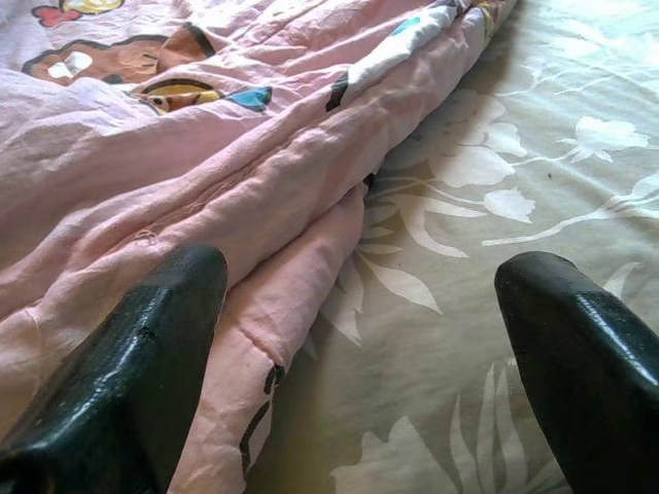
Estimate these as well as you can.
[request] What's the distance to the surface at 216,399 from the camera position, in meters? Digits only.
[reply] 0.160
[request] In the actual world, the surface at 91,26 is how far from the surface at 196,234, in meters? Digits only.
[reply] 0.390
[request] What depth would a depth sensor at the camera report for the surface at 265,368, in meters? Digits only.
[reply] 0.166
